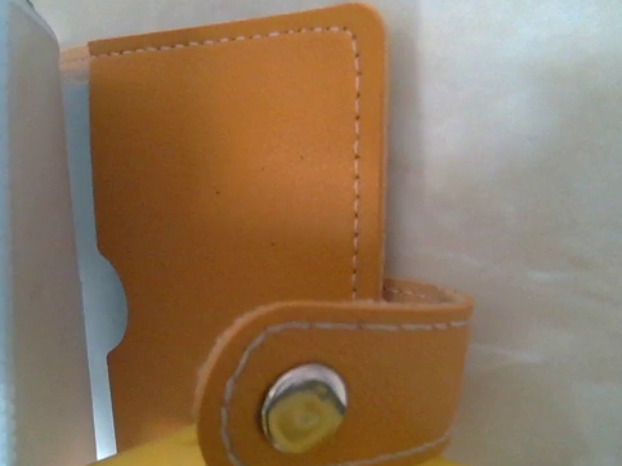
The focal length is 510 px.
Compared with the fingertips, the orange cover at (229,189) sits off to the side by 0.3 inches to the left.
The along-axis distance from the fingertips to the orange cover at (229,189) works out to 0.5 inches.
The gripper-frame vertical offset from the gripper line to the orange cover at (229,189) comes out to 1.7 inches up.
